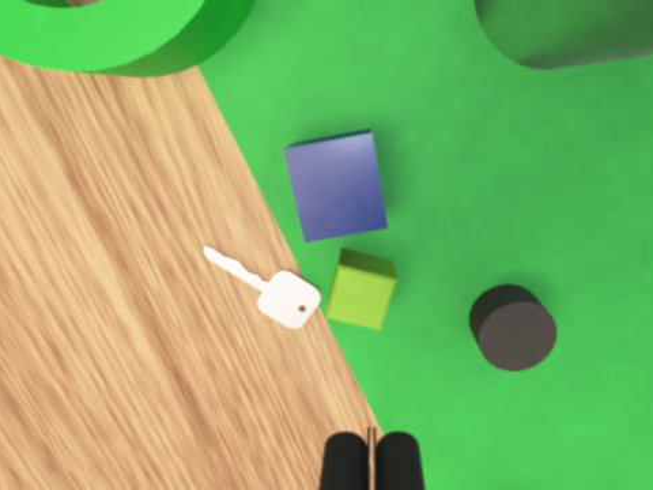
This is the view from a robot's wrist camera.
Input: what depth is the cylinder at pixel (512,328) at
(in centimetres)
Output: 19.9
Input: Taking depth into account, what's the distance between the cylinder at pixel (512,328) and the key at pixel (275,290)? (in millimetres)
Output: 112
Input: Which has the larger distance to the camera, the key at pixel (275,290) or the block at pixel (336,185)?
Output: key
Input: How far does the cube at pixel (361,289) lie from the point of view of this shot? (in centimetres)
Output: 19.3
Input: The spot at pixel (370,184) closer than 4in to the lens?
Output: nope
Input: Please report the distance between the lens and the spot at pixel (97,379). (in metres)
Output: 0.247
